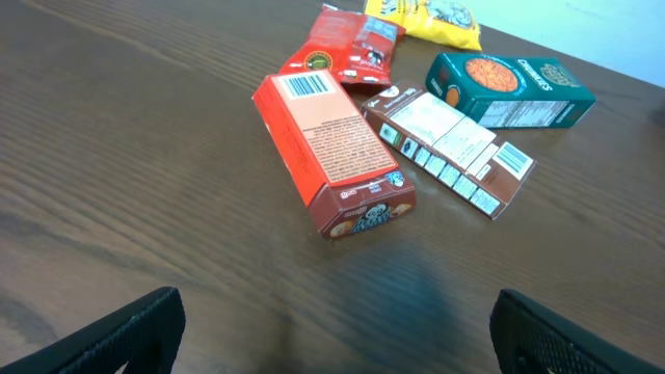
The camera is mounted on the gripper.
Sliding the yellow plastic snack pouch at (437, 21) straight sideways out of the frame, which way is the longer trip, right or left?
Left
For someone being photographed and looking back at this camera, is the yellow plastic snack pouch at (437, 21) on their right or left?
Left
